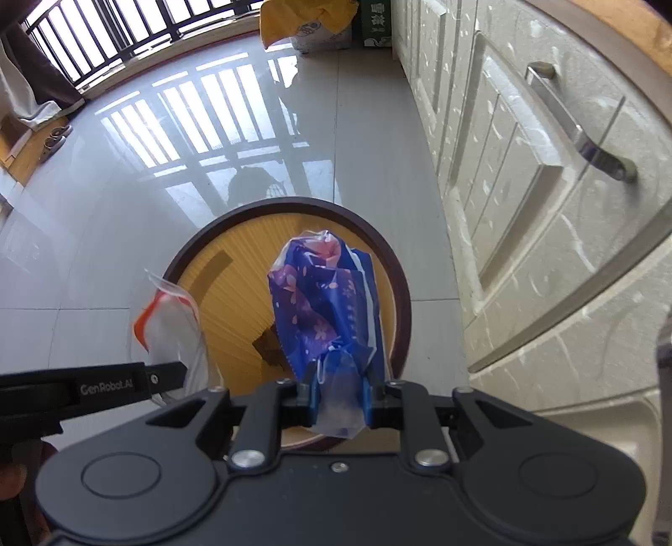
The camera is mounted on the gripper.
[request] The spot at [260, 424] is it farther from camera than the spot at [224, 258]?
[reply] No
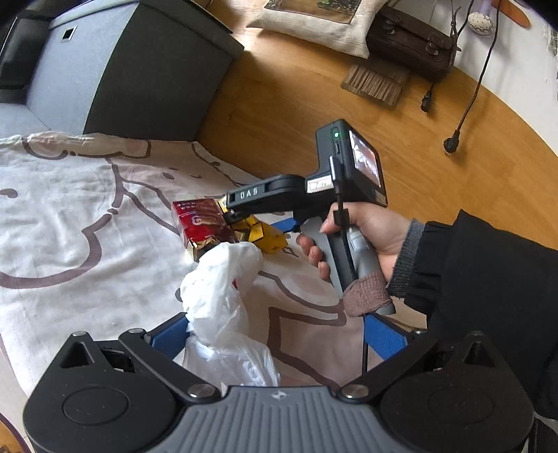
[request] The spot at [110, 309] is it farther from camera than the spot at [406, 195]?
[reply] No
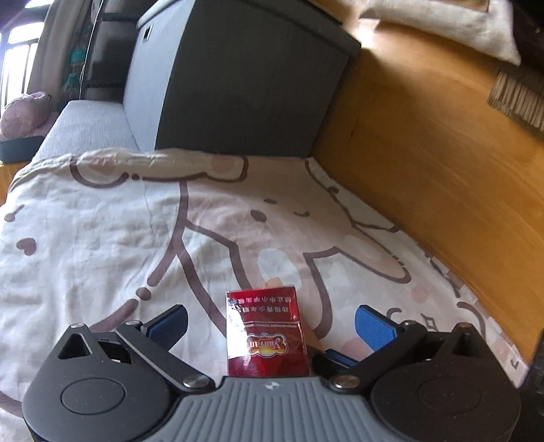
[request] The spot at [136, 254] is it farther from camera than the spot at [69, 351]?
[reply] Yes
